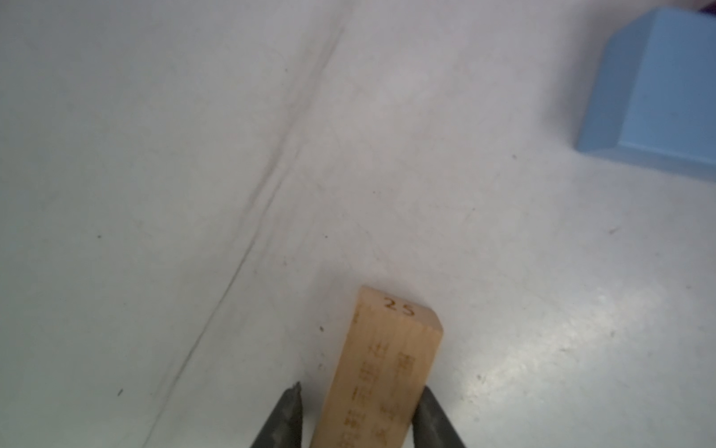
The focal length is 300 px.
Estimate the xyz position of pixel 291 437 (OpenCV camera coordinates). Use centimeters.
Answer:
(-1.8, 5.3, 7.8)

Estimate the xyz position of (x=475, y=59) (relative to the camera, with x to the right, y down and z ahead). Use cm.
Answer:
(3.0, -3.9, 7.9)

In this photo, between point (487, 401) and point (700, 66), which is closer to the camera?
point (700, 66)

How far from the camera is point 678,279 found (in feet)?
0.28

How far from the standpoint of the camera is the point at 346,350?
0.254 feet

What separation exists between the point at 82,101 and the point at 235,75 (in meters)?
0.05

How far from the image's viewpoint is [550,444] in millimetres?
93

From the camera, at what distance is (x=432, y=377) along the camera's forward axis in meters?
0.09

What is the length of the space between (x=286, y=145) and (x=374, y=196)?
2.8cm

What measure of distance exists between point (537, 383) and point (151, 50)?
0.14m

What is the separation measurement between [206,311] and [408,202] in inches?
2.71

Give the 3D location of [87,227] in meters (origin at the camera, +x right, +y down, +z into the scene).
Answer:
(-0.083, 0.001, 0.088)

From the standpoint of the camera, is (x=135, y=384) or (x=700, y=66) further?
(x=135, y=384)

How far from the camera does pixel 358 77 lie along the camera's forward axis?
3.17 inches

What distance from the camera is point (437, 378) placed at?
0.09 meters

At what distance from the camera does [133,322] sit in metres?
0.09

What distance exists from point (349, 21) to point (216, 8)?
1.42 inches

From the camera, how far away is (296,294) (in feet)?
0.29

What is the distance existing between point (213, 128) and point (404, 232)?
6.1 cm

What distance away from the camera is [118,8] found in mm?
80

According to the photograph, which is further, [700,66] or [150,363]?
[150,363]
